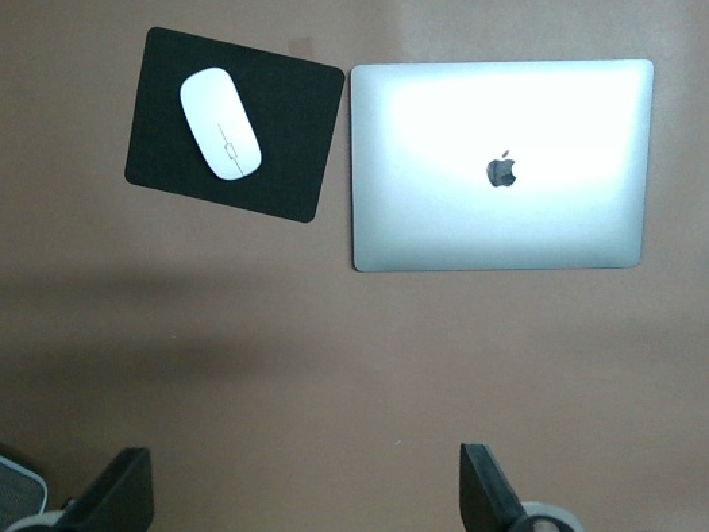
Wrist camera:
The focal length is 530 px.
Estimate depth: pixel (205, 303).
Approx. 56.8 centimeters
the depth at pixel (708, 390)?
Approx. 58.7 centimeters
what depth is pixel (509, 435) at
Approx. 59.5 centimeters
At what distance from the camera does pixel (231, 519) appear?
Approx. 61.1 centimeters
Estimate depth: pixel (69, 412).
Approx. 58.9 centimeters
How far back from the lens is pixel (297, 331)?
Approx. 57.4 centimeters
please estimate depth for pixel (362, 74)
Approx. 52.5 centimeters
